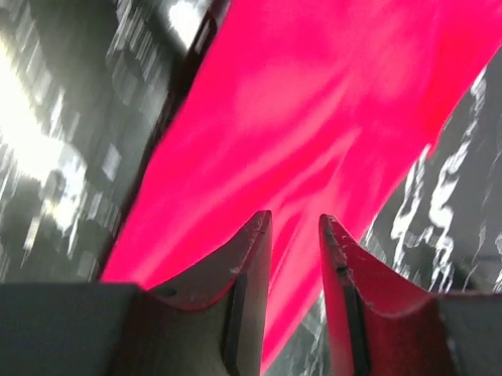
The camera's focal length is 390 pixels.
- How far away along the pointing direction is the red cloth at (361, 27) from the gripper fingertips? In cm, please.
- 13.3 cm
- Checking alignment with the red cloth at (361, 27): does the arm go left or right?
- right
